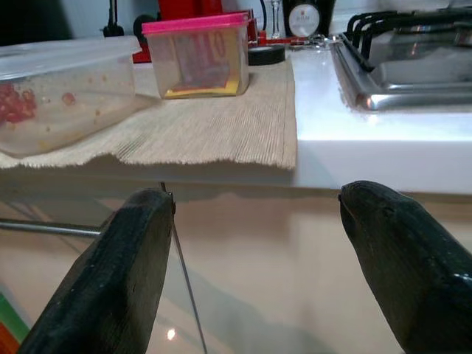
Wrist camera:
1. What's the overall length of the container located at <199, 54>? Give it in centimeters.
Probably 9.4 centimetres.
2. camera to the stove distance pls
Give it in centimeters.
Around 25.3 centimetres.
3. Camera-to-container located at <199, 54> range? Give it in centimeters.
The camera is 28.0 centimetres from the container located at <199, 54>.
